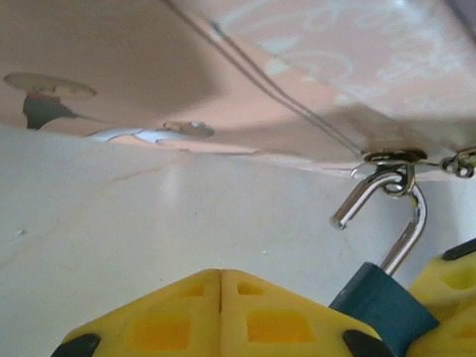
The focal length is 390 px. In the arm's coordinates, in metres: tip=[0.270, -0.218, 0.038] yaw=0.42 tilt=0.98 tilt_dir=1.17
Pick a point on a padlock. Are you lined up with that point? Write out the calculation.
Padlock: pixel (372, 298)
Where the gripper would land if it went straight down: (152, 275)
Gap right in the picture ~ 0.022 m
Gap up in the picture ~ -0.001 m
Picture right, in the arm's axes = (cos(yaw), sin(yaw)) = (cos(0.42), sin(0.42)) = (0.913, 0.408)
Picture up, in the arm's axes = (-sin(yaw), cos(yaw)) = (-0.408, 0.913)
Move = gap right * picture right + gap up * picture up = 0.022 * (0.913, 0.408) + (-0.001) * (-0.408, 0.913) = (0.020, 0.008) m
New position = tip + move = (0.270, -0.218) + (0.020, 0.008) = (0.290, -0.210) m
Length of the move = sqrt(0.020**2 + 0.008**2) = 0.022 m
Lined up (within 0.02 m)? 0.022 >= 0.02, so no
